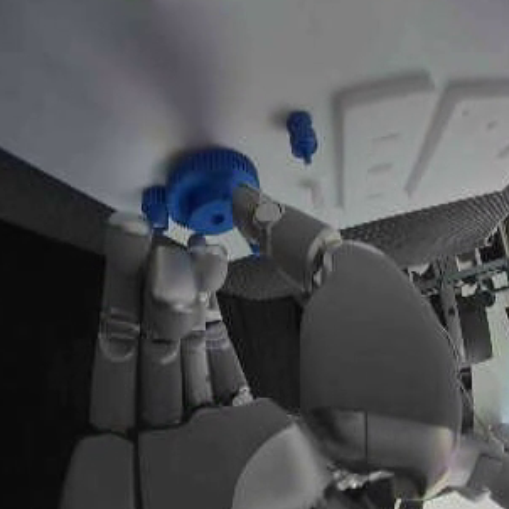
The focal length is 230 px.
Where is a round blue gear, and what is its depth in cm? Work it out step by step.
Location: (201, 186)
Edge pixels: (185, 225), (232, 151)
Size in the image = sqrt((232 - 185)**2 + (225 - 151)**2) = 88 px
True size ~ 4.6 cm
Distance from the camera = focal length * true size / size in the image = 230 * 4.6 / 88 = 12.0 cm
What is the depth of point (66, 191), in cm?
12.4
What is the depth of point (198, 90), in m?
0.09
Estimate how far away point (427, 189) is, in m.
0.17
